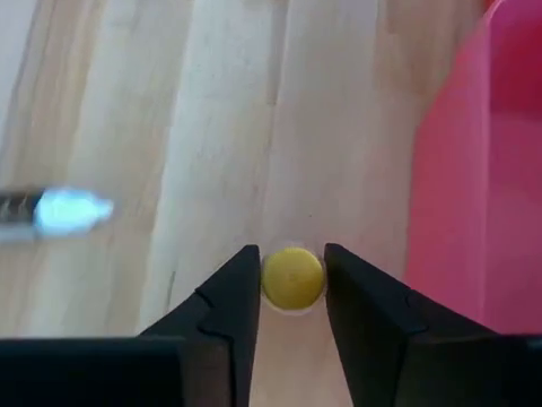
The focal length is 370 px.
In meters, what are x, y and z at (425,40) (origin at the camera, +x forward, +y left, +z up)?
(0.176, -0.074, 0.078)

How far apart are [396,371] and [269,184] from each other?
108 mm

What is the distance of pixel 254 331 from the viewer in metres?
0.092

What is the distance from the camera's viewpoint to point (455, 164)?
0.364 feet

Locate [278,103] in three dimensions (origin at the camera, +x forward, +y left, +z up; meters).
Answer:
(0.169, -0.003, 0.046)

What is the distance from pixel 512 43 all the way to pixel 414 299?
0.339 feet

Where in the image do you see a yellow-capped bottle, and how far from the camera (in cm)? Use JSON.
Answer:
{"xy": [291, 277], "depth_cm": 9.2}

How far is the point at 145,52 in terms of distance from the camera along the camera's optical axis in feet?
0.570

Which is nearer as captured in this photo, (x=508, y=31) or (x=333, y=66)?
(x=508, y=31)

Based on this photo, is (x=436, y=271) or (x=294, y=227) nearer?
(x=436, y=271)

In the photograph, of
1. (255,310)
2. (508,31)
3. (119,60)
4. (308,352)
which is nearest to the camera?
(255,310)

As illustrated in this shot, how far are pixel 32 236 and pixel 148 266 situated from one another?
0.053 metres

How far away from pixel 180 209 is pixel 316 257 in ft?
0.274

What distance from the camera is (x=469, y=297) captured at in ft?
0.301

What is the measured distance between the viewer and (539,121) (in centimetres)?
16.7

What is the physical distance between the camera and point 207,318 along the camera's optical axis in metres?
0.064

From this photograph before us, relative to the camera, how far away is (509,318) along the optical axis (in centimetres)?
15.1

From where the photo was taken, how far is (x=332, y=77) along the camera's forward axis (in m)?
0.172
